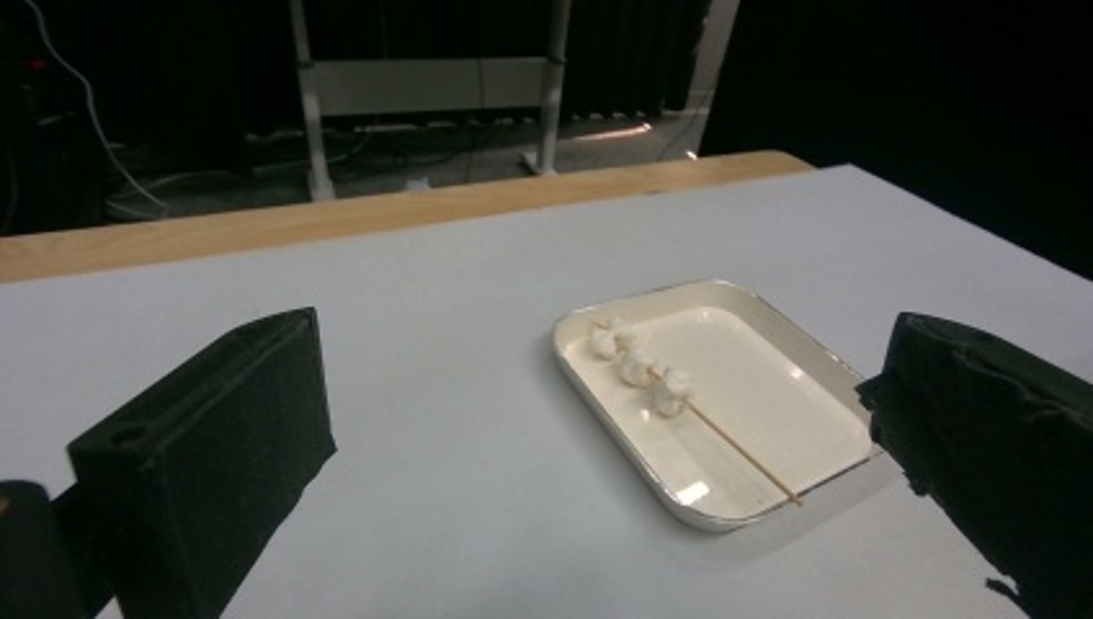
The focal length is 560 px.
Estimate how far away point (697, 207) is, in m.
0.504
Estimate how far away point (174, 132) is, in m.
1.495
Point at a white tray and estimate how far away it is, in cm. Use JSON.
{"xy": [777, 393], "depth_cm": 31.8}
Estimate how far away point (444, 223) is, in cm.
43.7
